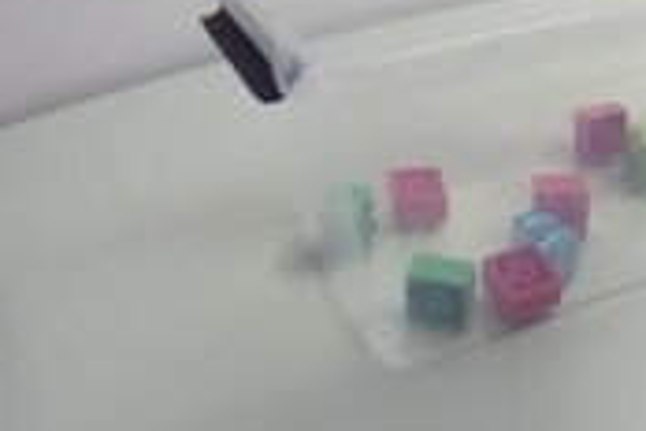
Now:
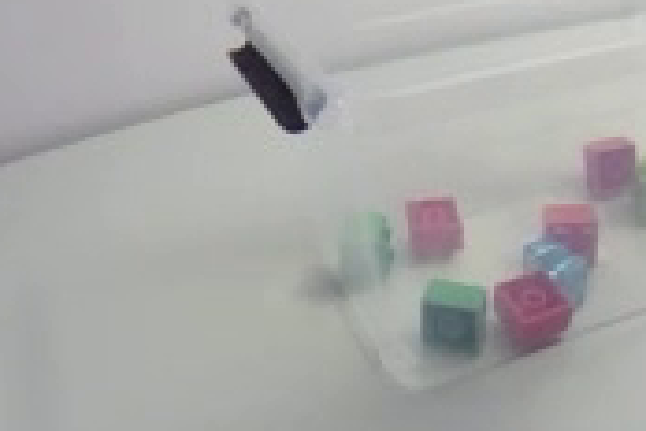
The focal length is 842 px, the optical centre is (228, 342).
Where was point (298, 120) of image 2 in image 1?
[274, 90]
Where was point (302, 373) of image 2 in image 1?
[283, 351]
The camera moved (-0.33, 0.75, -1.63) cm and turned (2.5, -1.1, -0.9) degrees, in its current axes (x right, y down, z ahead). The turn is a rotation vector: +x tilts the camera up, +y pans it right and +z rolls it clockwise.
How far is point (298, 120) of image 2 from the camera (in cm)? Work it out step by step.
Match in image 1: (274, 90)
Lens distortion: too large to triangulate
Depth by eye ≈ 32.9 cm
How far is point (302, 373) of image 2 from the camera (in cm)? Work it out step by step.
Match in image 1: (283, 351)
Lens distortion: small
With the camera's turn undone = (283, 351) rotated by (-2.5, 1.1, 0.9) degrees = (299, 389)
Disparity in y = 389 - 373 = 16 px
Pixels from centre = 389 - 342 = 47 px
Depth = (focal length × move down - pixels from centre × move ahead) / disparity = (842 × 0.75 - 47 × (-1.63)) / 16 = (631.5 - (-76.61)) / 16 = 708.11 / 16 = 44.3 cm
